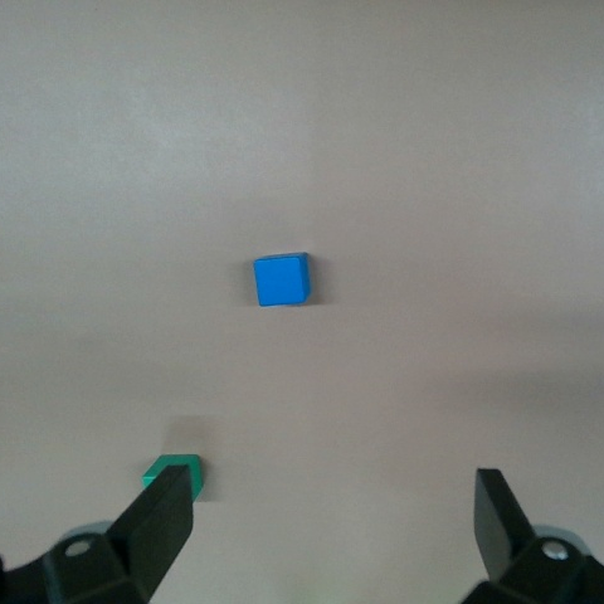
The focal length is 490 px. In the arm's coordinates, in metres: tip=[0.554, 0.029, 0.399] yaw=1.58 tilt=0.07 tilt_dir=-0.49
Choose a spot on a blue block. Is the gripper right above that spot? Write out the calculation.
Blue block: at (282, 276)
Spot straight below the gripper: (368, 294)
Gap right in the image ≈ -0.089 m
Gap up in the image ≈ 0.028 m
Image right, in the arm's axes = (cos(yaw), sin(yaw)) = (cos(1.58), sin(1.58)) = (-0.009, 1.000)
Image up, in the arm's axes = (-sin(yaw), cos(yaw)) = (-1.000, -0.009)
Move = gap right × image right + gap up × image up = -0.089 × (-0.009, 1.000) + 0.028 × (-1.000, -0.009) = (-0.027, -0.089) m
New position = tip + move = (0.554, 0.029) + (-0.027, -0.089) = (0.527, -0.060) m
Length of the move = √((-0.027)² + (-0.089)²) = 0.093 m
Lined up (within 0.02 m)? 0.093 ≥ 0.02, so no
